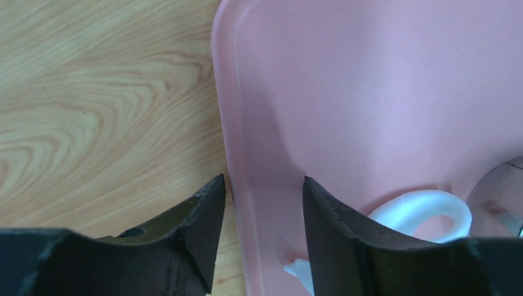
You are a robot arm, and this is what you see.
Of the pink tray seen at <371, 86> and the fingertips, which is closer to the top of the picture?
the pink tray seen at <371, 86>
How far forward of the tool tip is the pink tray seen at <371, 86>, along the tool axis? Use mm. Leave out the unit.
31
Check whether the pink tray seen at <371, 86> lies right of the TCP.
yes
